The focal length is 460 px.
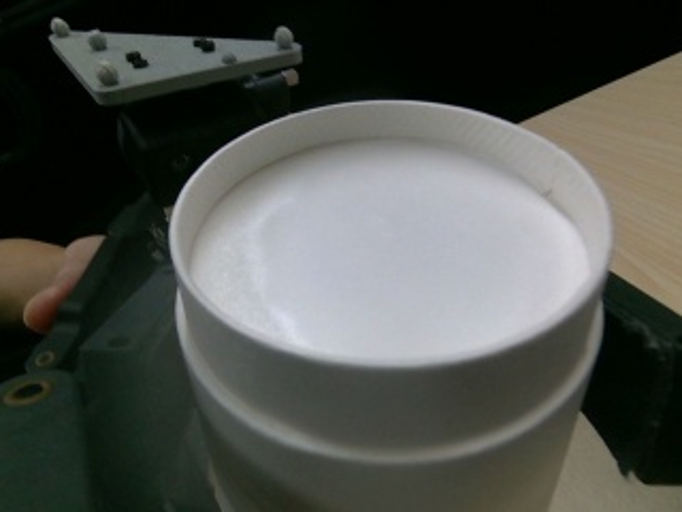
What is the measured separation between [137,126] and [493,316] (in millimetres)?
126

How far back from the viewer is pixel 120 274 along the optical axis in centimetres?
15.1

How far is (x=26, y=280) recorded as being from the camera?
14.38 inches

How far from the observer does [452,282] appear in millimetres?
66

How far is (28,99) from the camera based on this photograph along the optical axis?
3.320ft

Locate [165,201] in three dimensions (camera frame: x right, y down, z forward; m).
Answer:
(-0.059, -0.018, 0.155)

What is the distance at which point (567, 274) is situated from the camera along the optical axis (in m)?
0.066

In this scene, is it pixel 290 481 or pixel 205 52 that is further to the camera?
pixel 205 52

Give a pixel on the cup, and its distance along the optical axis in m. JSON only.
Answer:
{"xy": [388, 246], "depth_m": 0.071}

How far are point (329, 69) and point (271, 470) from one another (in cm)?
109.4

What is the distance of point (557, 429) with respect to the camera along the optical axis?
64 mm

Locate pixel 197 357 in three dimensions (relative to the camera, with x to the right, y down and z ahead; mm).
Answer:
(-19, 14, 62)

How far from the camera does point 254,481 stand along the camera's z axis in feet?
0.215

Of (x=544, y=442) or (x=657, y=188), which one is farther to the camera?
(x=657, y=188)

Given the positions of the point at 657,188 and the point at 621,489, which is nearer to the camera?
the point at 621,489

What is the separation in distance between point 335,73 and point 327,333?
1.085m

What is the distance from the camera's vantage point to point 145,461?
0.215 feet

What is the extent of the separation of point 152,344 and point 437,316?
0.136 ft
